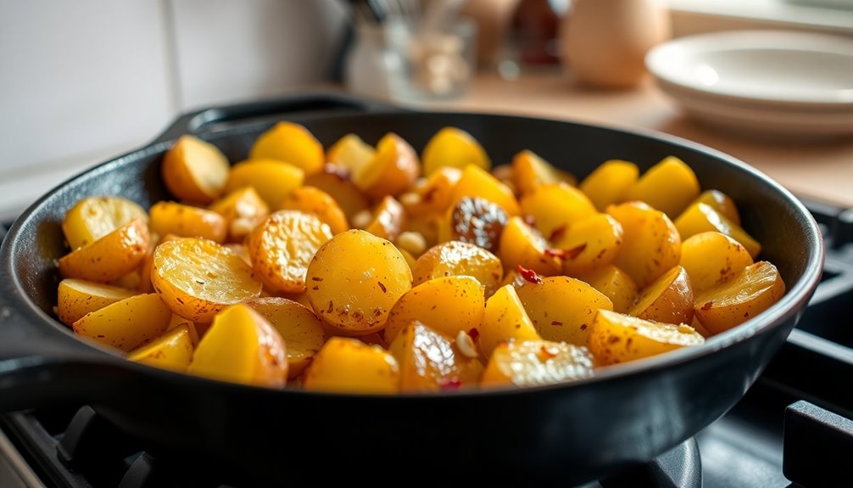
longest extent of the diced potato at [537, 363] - 1.3 inches.
